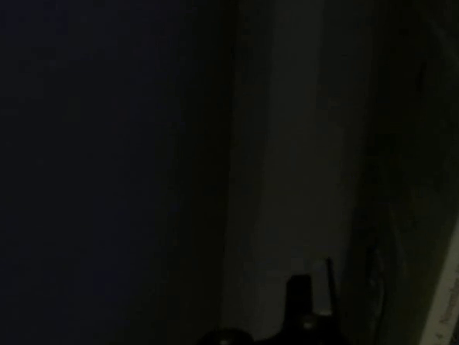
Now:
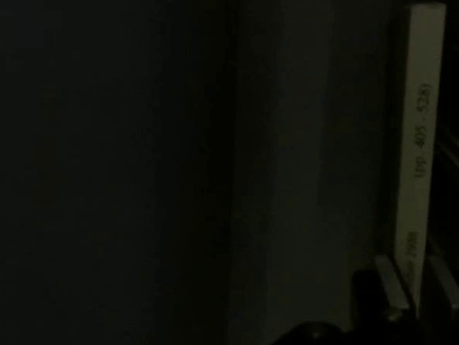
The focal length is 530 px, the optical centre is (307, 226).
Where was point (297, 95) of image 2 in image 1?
[295, 9]
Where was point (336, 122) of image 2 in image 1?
[331, 36]
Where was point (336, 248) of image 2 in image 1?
[328, 158]
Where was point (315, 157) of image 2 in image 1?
[310, 70]
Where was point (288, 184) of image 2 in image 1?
[285, 96]
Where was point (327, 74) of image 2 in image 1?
out of view
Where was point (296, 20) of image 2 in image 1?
out of view
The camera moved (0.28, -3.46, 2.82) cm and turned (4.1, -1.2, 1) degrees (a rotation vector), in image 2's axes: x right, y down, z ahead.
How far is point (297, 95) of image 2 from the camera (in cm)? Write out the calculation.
In image 1: (295, 9)
Lens distortion: small
Without the rotation = (295, 9) rotated by (-4.1, 1.2, -1) degrees = (303, 52)
Disparity in y = 52 - 95 = -43 px
Pixels from centre = 52 - 226 = -174 px
Depth = (focal length * move down - pixels from centre * move ahead) / disparity = (530 * (-3.46) - (-174) * 2.82) / (-43) = (-1833.8 - (-490.68)) / (-43) = -1343.12 / (-43) = 31.2 cm
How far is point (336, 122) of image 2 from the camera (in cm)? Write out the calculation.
In image 1: (331, 36)
Lens distortion: small
Without the rotation = (331, 36) rotated by (-4.1, 1.2, -1) degrees = (339, 77)
Disparity in y = 77 - 122 = -45 px
Pixels from centre = 77 - 226 = -149 px
Depth = (focal length * move down - pixels from centre * move ahead) / disparity = (530 * (-3.46) - (-149) * 2.82) / (-45) = (-1833.8 - (-420.18)) / (-45) = -1413.62 / (-45) = 31.4 cm
